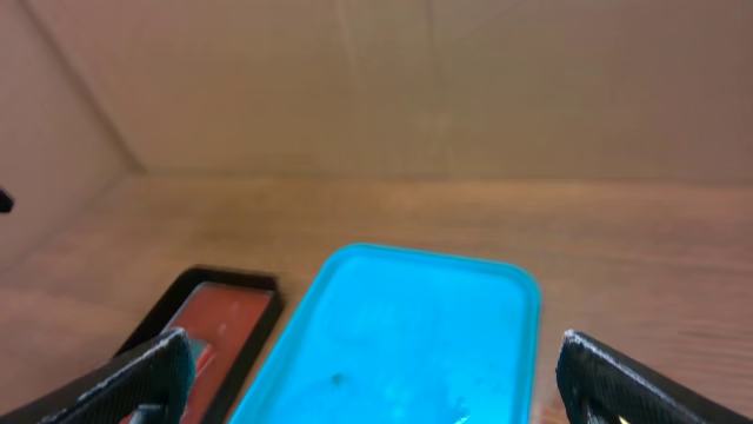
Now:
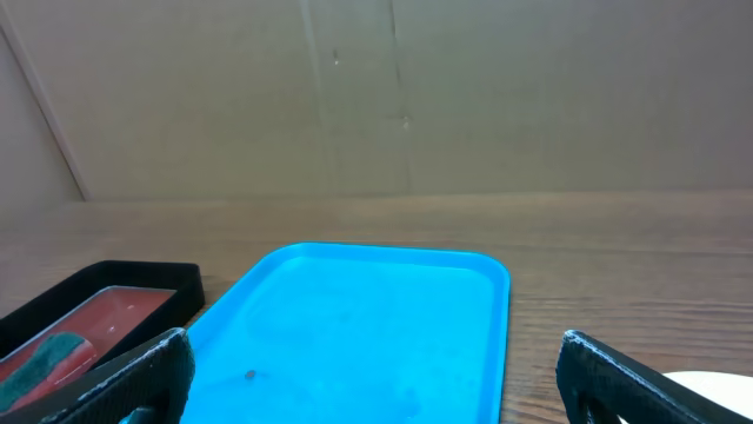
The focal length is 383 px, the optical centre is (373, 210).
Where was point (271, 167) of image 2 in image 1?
[314, 152]
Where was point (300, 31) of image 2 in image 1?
[337, 30]
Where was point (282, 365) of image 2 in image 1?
[360, 370]
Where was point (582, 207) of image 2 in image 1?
[610, 204]
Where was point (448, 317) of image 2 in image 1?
[487, 329]
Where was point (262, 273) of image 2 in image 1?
[328, 276]
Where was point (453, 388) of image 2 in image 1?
[492, 396]
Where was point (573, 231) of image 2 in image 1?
[598, 235]
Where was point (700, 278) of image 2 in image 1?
[703, 297]
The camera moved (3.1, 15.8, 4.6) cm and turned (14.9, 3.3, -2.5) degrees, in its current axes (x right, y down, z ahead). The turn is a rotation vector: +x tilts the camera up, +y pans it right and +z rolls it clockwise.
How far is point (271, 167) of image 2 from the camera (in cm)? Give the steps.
Same point in image 1: (314, 152)
Lens distortion: small
Without the rotation = (314, 152) rotated by (-14.9, -3.3, 2.5) degrees = (292, 249)
Disparity in y = 249 - 167 = 82 px
Pixels from centre = 249 - 210 = 39 px
Depth = (focal length * move down - pixels from centre * move ahead) / disparity = (383 * 15.8 - 39 * 4.6) / 82 = (6051.4 - 179.4) / 82 = 5872 / 82 = 71.6 cm
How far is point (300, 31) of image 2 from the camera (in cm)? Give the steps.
Same point in image 1: (337, 30)
Lens distortion: small
Without the rotation = (337, 30) rotated by (-14.9, -3.3, 2.5) degrees = (324, 138)
Disparity in y = 138 - 31 = 107 px
Pixels from centre = 138 - 210 = -72 px
Depth = (focal length * move down - pixels from centre * move ahead) / disparity = (383 * 15.8 - (-72) * 4.6) / 107 = (6051.4 - (-331.2)) / 107 = 6382.6 / 107 = 59.7 cm
